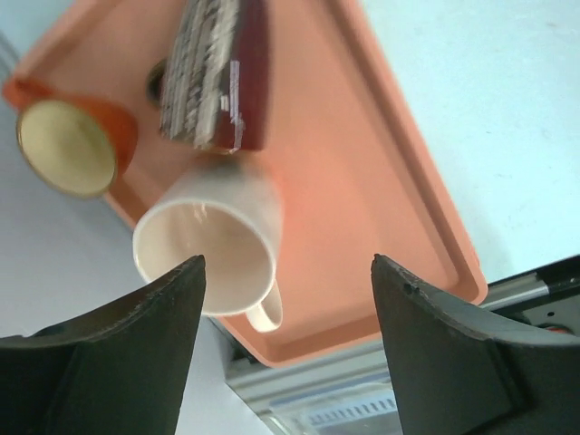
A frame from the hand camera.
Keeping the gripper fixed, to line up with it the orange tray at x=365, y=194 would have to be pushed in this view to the left.
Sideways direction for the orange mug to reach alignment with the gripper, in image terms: right.
